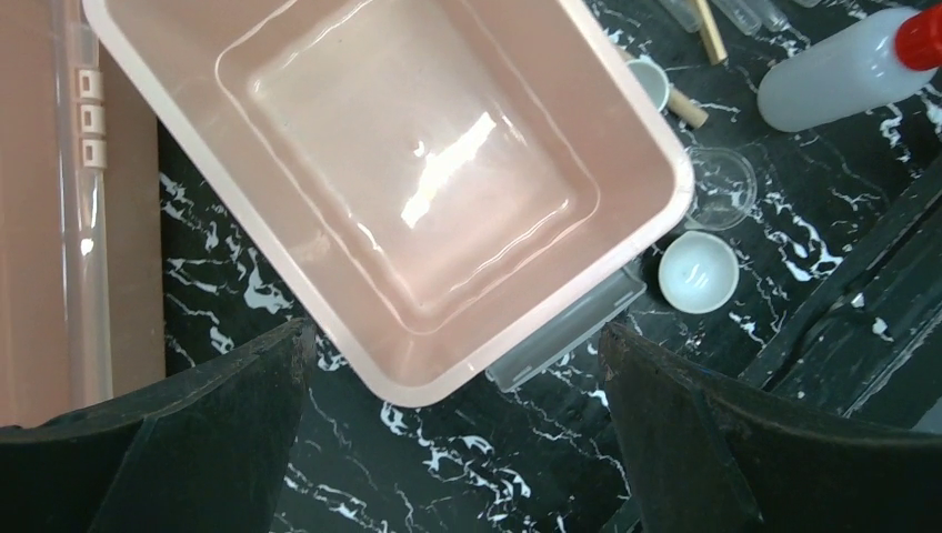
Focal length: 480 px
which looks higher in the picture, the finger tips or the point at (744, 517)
the finger tips
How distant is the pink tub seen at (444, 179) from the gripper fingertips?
about 260 mm
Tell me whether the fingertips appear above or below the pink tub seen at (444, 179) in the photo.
below
